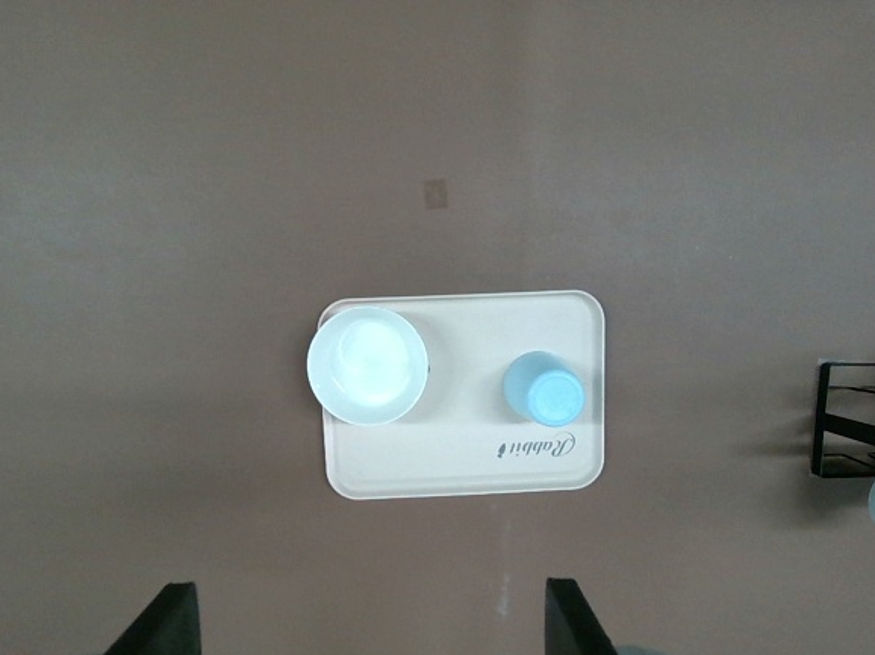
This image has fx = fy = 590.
(1) Does the white bowl at (x=368, y=354) exceed the width that fits between gripper fingers opened to 200 mm? Answer yes or no.
Solution: no
(2) For the white bowl at (x=368, y=354) to end up at the light blue cup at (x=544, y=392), does it shift right or left?
Solution: right
(3) Is the light blue cup narrow enough to grasp if the fingers open to 100 mm? Answer yes or no.
Solution: yes
